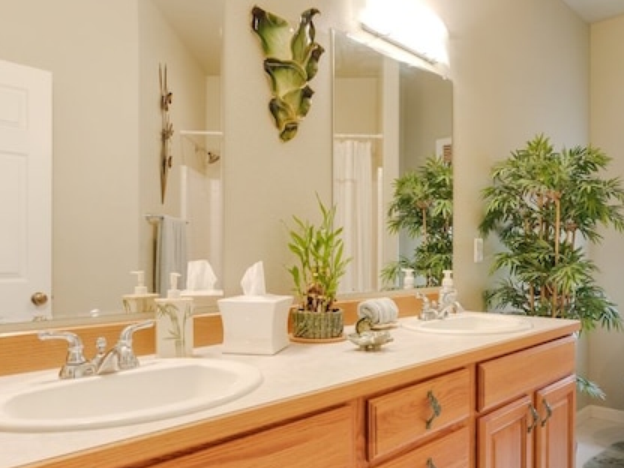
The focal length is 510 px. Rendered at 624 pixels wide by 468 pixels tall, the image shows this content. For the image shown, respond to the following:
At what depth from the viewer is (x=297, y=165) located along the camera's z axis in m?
1.74

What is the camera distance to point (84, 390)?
1.03 meters

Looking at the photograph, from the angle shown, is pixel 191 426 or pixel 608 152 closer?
pixel 191 426

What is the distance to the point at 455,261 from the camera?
2340mm

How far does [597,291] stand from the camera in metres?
2.52

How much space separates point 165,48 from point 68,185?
46 centimetres

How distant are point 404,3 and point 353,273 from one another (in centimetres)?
113

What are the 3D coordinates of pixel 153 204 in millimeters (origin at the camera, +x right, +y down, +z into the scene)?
(-411, -76, 1386)

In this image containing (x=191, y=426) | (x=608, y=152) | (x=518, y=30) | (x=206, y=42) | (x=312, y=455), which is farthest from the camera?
(x=608, y=152)

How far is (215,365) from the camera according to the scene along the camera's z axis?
114 centimetres

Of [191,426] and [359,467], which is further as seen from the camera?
[359,467]

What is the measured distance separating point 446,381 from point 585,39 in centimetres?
320

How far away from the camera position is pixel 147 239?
136 cm

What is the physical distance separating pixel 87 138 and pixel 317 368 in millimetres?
766

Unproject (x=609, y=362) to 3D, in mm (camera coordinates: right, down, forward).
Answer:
(2010, 865, 3285)

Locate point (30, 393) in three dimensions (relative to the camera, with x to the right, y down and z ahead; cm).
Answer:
(-50, 29, 95)

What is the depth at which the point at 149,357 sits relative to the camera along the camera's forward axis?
4.14 feet

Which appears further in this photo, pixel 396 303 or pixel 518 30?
pixel 518 30

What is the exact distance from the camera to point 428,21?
2.22 meters

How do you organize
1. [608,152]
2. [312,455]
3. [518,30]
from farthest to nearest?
1. [608,152]
2. [518,30]
3. [312,455]

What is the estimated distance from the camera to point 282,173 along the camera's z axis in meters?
1.69

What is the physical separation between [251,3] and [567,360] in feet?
5.39

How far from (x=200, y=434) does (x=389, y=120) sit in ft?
5.16
